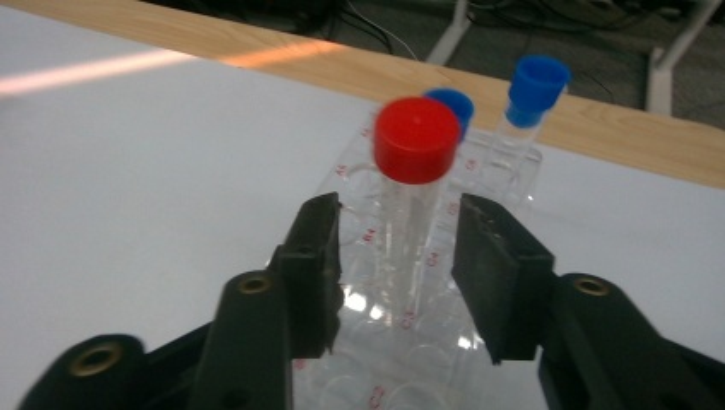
- 2.8cm wide hole, the blue cap at 542,76 pass or not
Return a boolean.
- true
- Does the red cap at 416,123 fit in 0.87cm of space side to side? Return a boolean.
- false
- Determine the distance from the red cap at 416,123 to the blue cap at 542,76.
- approx. 5.6cm
- camera to the blue cap at 542,76 distance pls
- approx. 11.5cm
